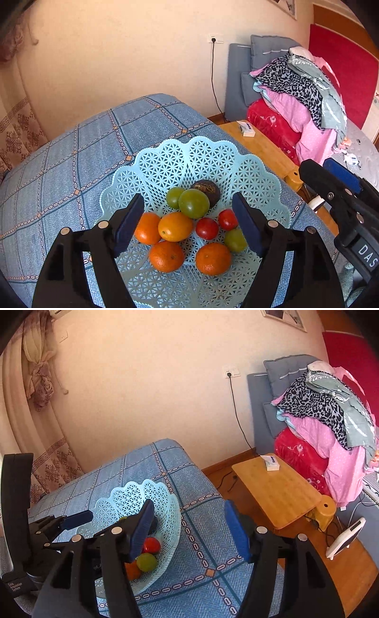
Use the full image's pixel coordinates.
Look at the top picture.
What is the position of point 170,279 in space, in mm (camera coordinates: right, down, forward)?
(-19, 139, 120)

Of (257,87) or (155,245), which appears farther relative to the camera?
(257,87)

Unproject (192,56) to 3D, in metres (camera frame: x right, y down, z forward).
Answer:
(0.039, -0.821, 0.993)

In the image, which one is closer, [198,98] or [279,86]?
[279,86]

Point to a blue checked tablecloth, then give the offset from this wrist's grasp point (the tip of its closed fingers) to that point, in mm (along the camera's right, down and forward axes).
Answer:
(71, 153), offset (-295, -41, 152)

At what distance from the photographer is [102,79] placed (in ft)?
2.536

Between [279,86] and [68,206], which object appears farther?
[279,86]

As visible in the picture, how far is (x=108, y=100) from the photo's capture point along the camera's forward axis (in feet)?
2.929

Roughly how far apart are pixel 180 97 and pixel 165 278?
4.166ft

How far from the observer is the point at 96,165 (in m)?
0.253

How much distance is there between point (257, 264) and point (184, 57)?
125.3cm

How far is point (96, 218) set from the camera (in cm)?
18.3

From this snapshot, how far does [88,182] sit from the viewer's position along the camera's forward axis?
22.8 cm

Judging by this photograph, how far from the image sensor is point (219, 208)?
0.187 m

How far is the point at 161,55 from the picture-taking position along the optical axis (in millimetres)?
875

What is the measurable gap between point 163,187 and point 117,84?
97.4 cm

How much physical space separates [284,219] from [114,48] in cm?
112.1

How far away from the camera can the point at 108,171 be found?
23.8 centimetres
